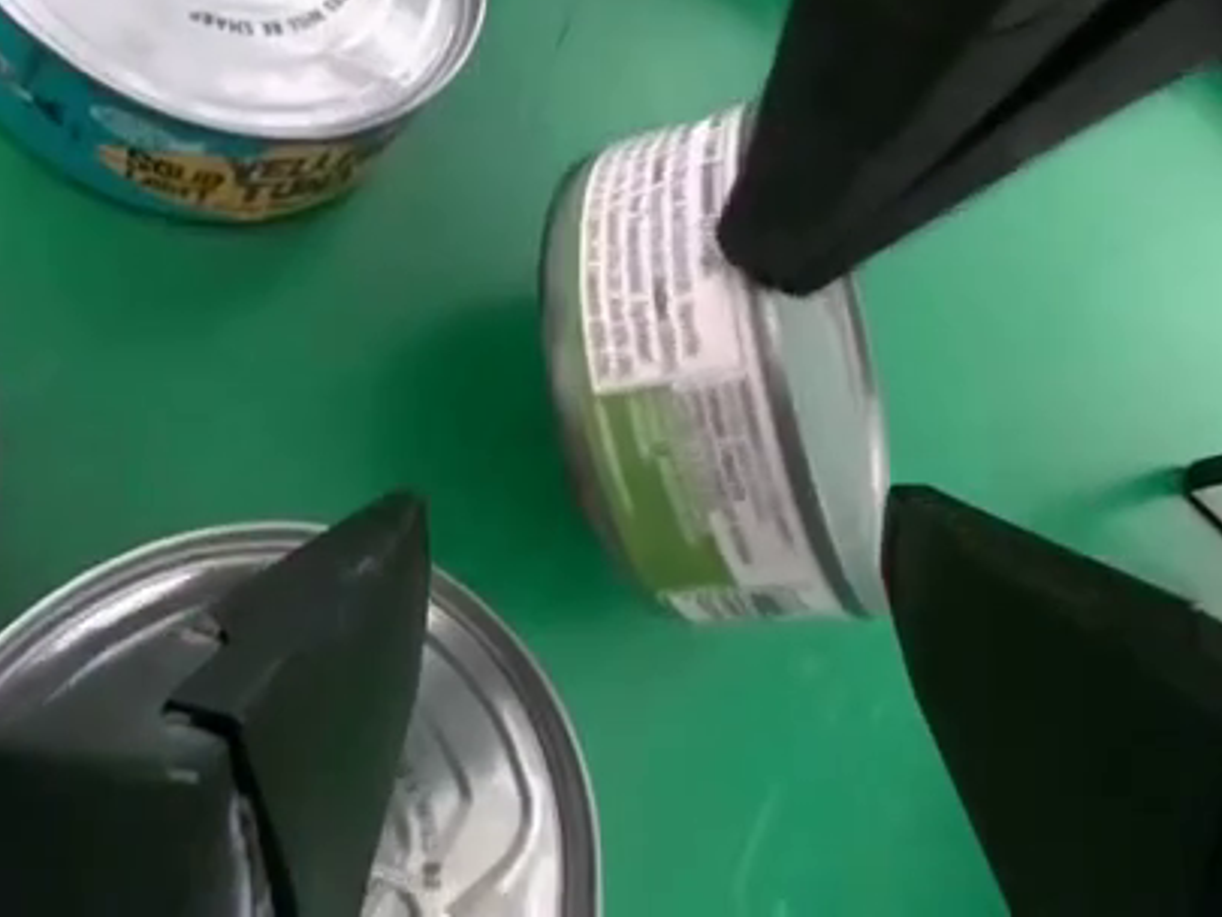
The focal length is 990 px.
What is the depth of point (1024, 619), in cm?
7.8
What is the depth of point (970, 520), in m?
0.094
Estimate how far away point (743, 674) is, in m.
0.194
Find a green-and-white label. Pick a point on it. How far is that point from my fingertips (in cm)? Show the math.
Where the fingertips would meet: pixel (643, 541), depth ≈ 10.9 cm
Green-and-white label: pixel (719, 405), depth ≈ 13.1 cm
Ahead = object depth - fingertip depth = 13.1 - 10.9 = 2.2 cm
Right of the fingertips ≈ 1.2 cm
Down from the fingertips ≈ -1.4 cm
Total distance = √(ahead² + right² + down²) = √(2.2² + 1.2² + (-1.4)²) = 2.9 cm
